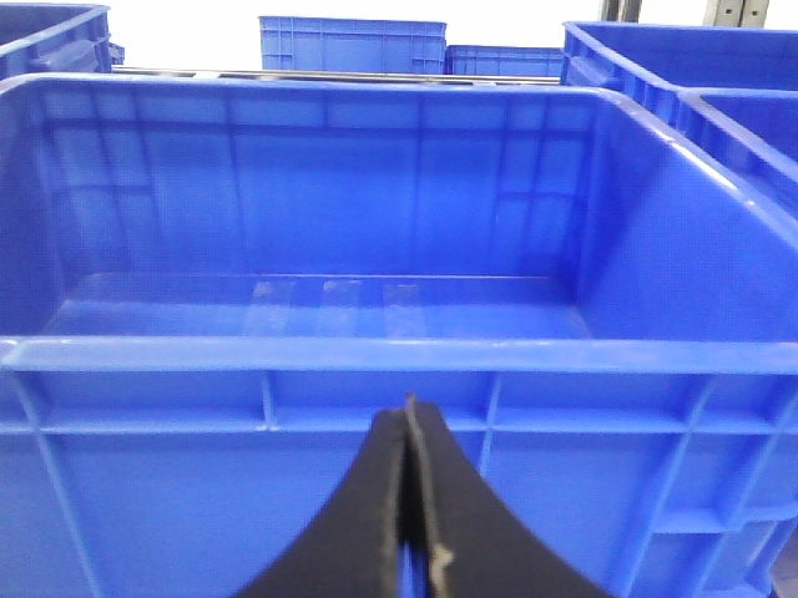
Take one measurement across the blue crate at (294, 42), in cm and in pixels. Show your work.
True size ≈ 40.8 cm
Edge pixels: (262, 42), (444, 48)
Size in the image = √((444 − 262)² + (48 − 42)²) = 182 px
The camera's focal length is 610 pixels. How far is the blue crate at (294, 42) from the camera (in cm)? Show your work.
Depth = focal length × true size / size in the image = 610 × 40.8 / 182 = 136.7 cm
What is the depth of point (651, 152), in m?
0.37
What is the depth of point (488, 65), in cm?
164.9
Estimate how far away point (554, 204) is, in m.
0.49
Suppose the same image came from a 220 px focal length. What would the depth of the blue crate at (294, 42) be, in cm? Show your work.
Depth = focal length × true size / size in the image = 220 × 40.8 / 182 = 49.3 cm
